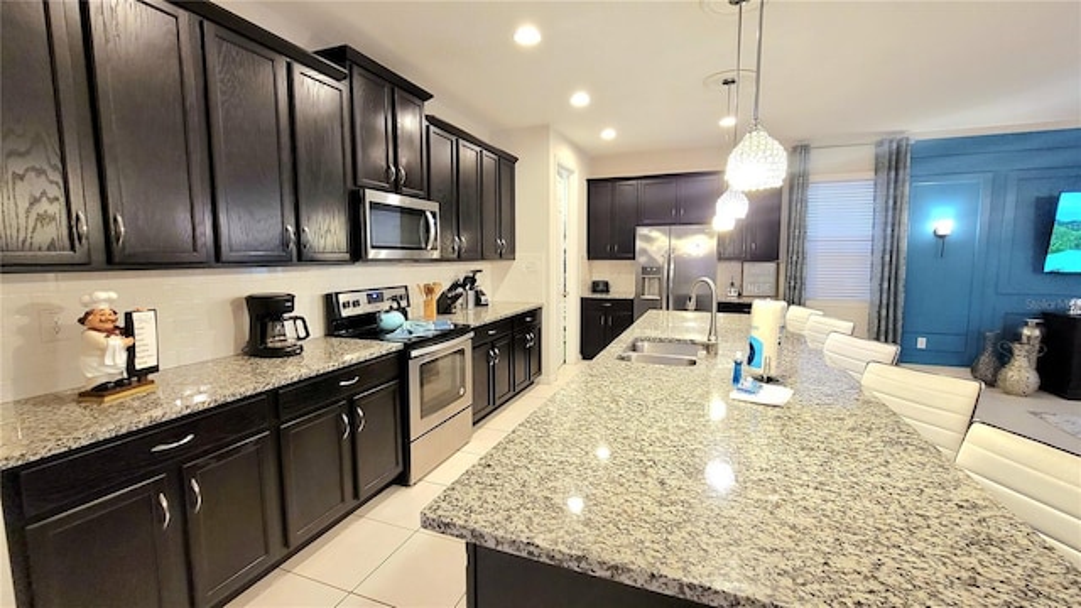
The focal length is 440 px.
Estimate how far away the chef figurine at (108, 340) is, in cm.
152.9
